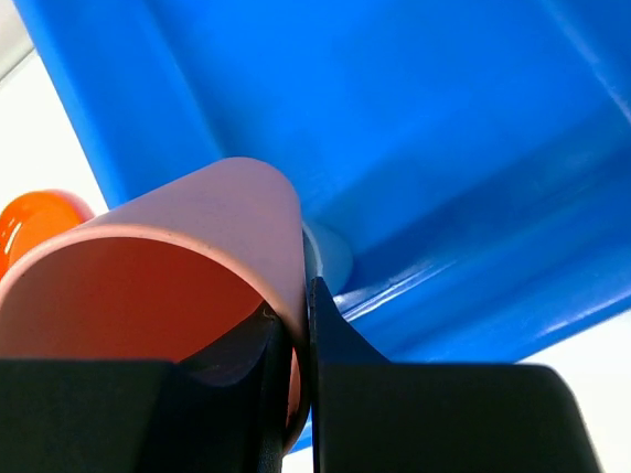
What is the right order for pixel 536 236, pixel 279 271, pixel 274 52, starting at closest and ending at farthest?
1. pixel 279 271
2. pixel 536 236
3. pixel 274 52

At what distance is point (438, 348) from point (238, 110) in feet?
0.96

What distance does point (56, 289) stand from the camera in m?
0.12

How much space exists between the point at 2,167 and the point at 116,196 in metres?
0.34

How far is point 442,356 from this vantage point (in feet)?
0.74

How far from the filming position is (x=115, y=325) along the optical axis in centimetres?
15.0

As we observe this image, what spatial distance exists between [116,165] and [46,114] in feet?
0.95

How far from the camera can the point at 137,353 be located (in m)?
0.15

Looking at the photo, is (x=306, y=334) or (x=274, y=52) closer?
(x=306, y=334)

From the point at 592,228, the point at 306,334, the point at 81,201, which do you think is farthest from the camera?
the point at 81,201

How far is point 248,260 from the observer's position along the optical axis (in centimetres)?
10.2

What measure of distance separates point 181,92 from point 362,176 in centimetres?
19.9

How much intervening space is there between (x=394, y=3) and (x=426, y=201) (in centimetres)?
17.4

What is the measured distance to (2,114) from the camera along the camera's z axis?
51.8cm

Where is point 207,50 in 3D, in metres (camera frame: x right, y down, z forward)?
(-0.107, -0.185, 0.426)

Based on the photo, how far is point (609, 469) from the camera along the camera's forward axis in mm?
314

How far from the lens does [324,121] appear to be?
385mm

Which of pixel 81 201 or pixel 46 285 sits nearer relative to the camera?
pixel 46 285

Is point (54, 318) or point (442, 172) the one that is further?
point (442, 172)

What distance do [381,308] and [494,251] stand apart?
10.2 centimetres

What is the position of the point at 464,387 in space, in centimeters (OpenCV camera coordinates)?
(1.2, 1.2, 3.4)

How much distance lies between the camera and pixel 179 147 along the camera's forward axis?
36.5cm

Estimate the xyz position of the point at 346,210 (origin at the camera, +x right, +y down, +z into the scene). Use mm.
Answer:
(27, -23, 376)
